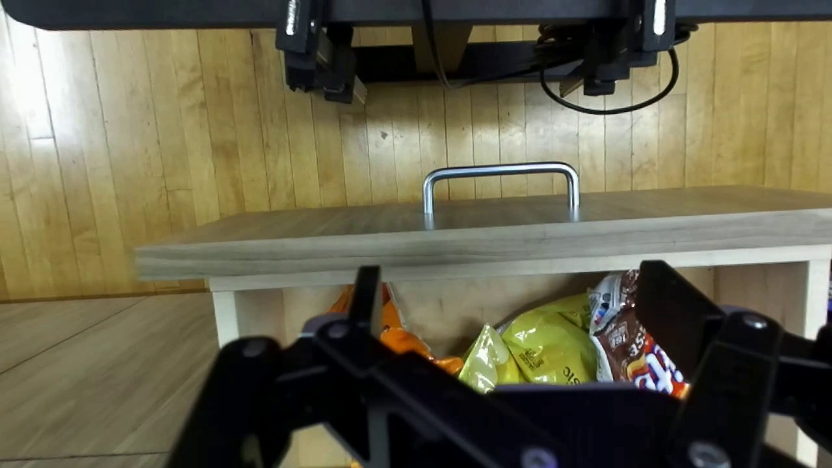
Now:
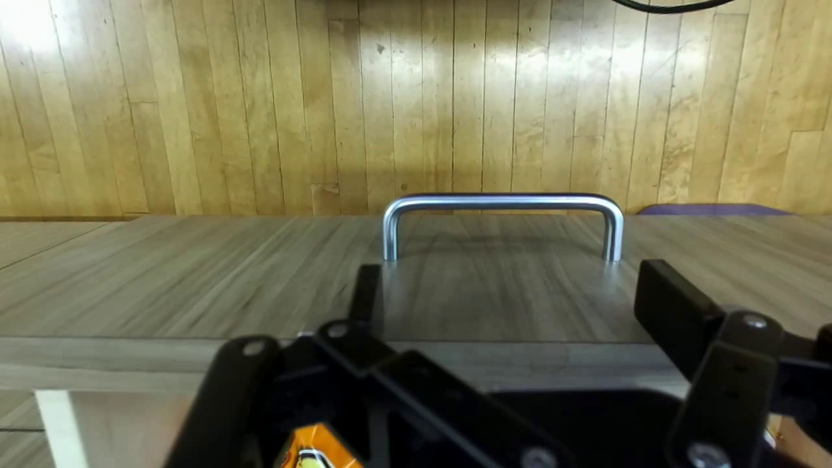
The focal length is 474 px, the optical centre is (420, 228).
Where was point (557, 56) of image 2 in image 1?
[533, 133]
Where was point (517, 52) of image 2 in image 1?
[499, 132]
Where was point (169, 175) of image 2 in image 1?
hidden
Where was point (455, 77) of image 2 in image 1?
[449, 155]
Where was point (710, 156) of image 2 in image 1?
hidden
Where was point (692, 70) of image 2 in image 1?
[647, 140]
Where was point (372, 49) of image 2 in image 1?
[377, 136]
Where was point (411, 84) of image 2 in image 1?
[411, 162]
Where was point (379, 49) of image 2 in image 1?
[383, 135]
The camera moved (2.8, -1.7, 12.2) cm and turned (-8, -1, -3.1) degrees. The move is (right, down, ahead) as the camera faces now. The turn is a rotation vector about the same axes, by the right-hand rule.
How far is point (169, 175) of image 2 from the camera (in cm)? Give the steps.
Match in image 1: hidden, so can't triangulate
Estimated depth ≈ 96.9 cm
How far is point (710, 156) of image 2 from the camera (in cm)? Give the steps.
Match in image 1: hidden, so can't triangulate
Estimated depth ≈ 91.5 cm
